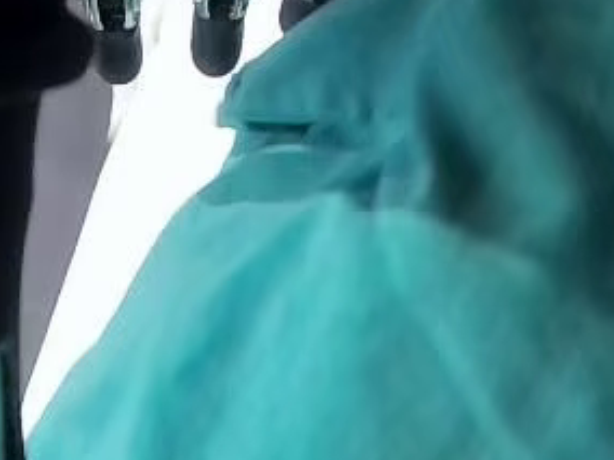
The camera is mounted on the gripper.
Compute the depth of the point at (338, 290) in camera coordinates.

12.6 cm

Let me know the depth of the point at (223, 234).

13.4 cm

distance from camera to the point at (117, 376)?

13.2 cm

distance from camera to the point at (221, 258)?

13.1 cm

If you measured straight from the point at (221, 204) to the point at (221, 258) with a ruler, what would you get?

1.4 cm

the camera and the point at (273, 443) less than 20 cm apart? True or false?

true

